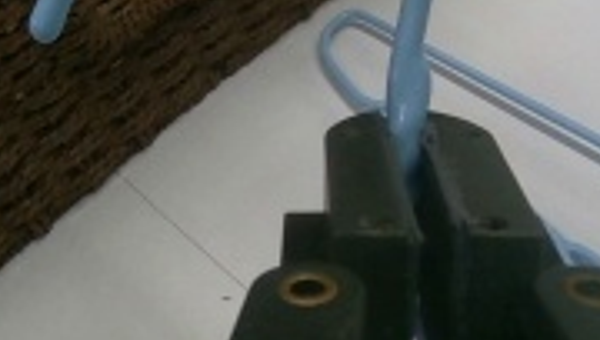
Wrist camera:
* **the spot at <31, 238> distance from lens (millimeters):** 292
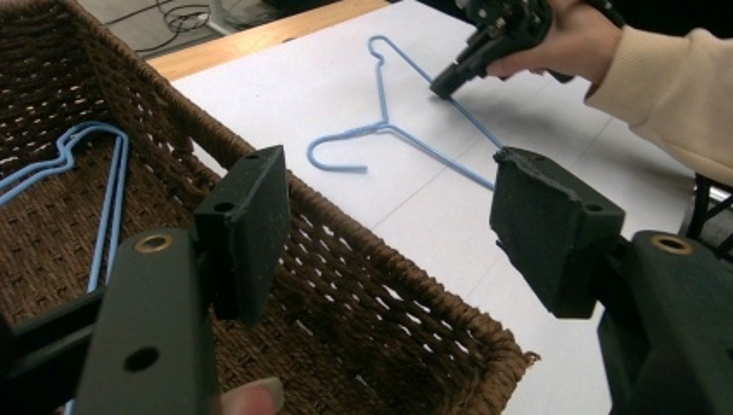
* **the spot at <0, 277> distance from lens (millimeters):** 246
